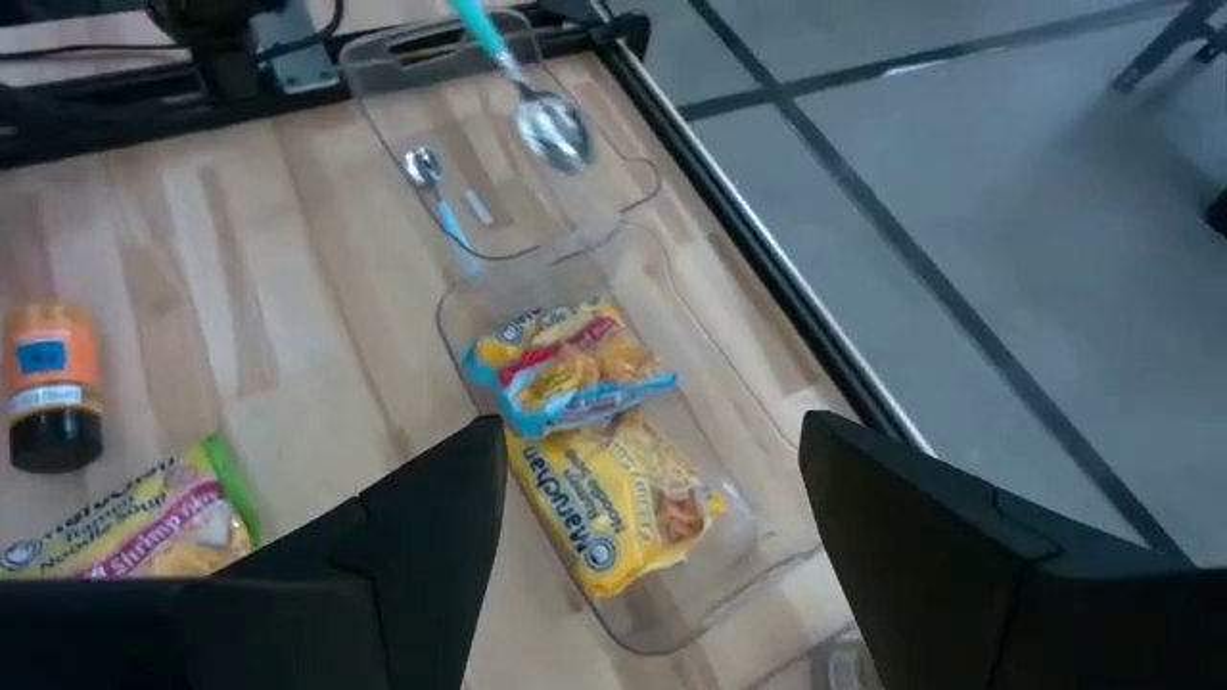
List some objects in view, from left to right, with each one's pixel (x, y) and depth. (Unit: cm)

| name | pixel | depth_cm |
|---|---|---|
| orange bottle | [50, 353] | 40.4 |
| yellow snack bag | [190, 514] | 37.6 |
| metal spoon | [424, 169] | 58.4 |
| clear plastic bin | [495, 200] | 58.0 |
| yellow snack bag | [624, 505] | 40.7 |
| clear plastic bin | [754, 543] | 45.9 |

